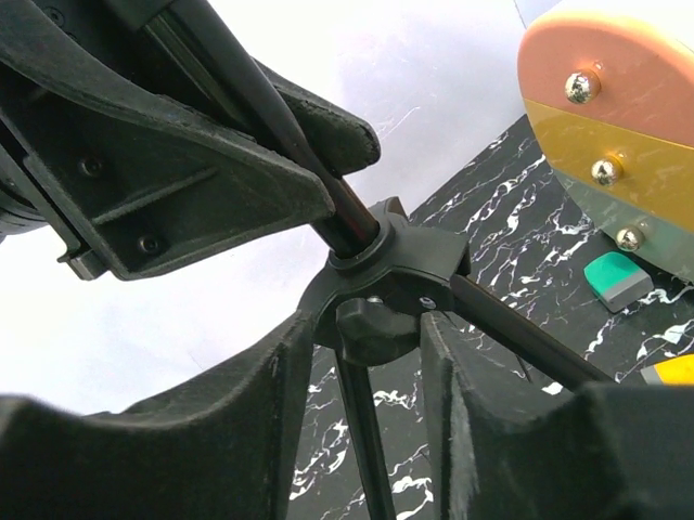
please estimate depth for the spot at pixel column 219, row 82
approximately 130 mm
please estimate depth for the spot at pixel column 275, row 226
approximately 143 mm
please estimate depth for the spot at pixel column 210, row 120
approximately 138 mm
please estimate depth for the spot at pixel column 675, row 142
approximately 269 mm
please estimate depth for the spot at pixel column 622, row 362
approximately 374 mm
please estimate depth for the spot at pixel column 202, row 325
approximately 719 mm
